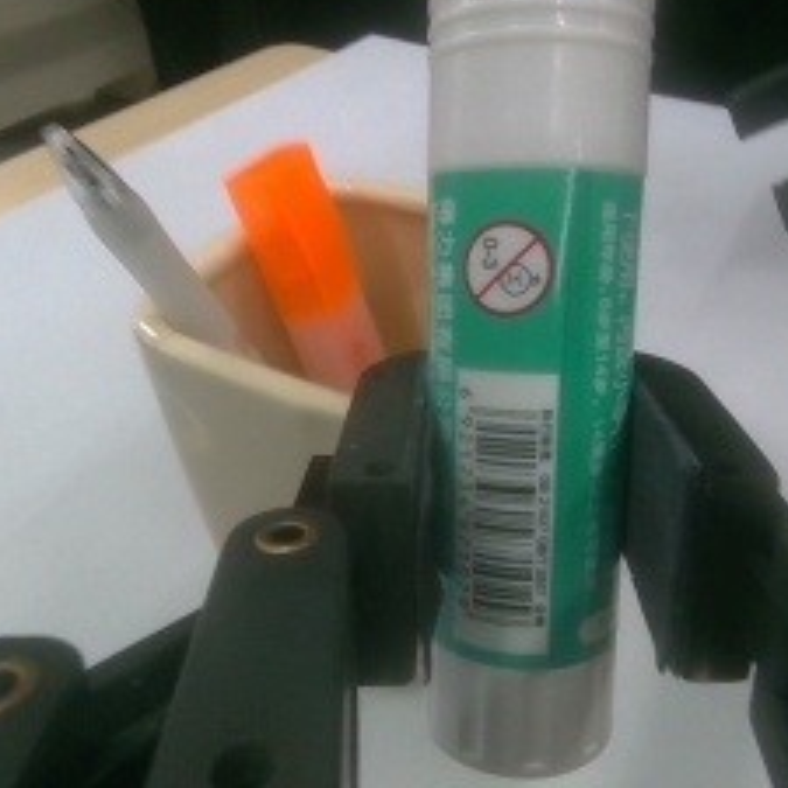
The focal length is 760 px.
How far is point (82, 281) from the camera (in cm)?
36.4
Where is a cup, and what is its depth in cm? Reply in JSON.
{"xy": [253, 418], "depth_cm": 15.5}
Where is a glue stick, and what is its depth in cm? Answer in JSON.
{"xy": [537, 36], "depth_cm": 8.1}
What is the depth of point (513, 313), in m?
0.086
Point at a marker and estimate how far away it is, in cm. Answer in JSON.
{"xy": [120, 218], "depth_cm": 14.6}
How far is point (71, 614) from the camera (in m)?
0.233
